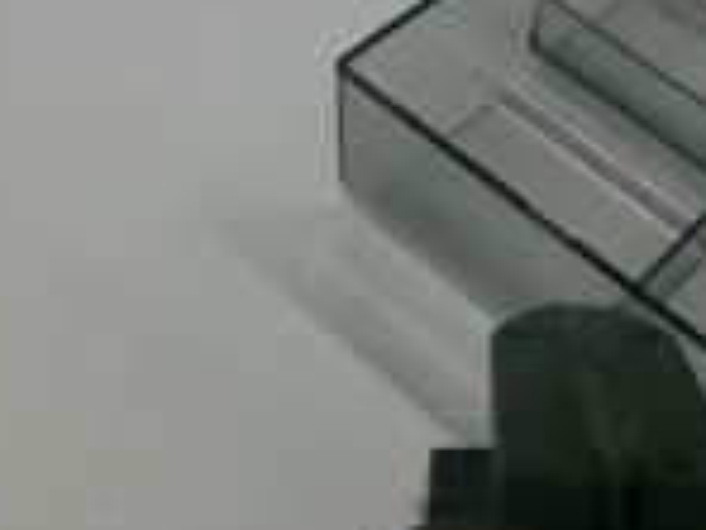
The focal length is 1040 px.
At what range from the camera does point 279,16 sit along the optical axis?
25.4 centimetres

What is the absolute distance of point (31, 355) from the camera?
201mm

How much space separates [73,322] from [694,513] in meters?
0.153

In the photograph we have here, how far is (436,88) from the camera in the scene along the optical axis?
0.701 ft

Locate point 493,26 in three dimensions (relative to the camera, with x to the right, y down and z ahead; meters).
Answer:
(0.030, -0.049, 0.217)

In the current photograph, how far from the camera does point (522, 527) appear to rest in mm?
78

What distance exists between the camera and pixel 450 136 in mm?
233

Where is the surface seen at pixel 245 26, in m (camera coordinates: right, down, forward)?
(-0.024, -0.056, 0.252)

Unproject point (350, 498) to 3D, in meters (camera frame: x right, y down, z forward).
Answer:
(0.000, 0.042, 0.186)

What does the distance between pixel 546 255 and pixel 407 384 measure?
0.141 ft

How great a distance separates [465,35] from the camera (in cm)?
21.0

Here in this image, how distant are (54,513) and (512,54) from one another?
5.26 inches

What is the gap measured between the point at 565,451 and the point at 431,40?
13.3 centimetres

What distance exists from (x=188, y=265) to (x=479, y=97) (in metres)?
0.074

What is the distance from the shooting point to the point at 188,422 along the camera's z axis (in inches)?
7.64

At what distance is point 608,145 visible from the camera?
0.755 feet

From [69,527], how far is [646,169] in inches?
5.44

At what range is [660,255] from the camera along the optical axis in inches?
8.46
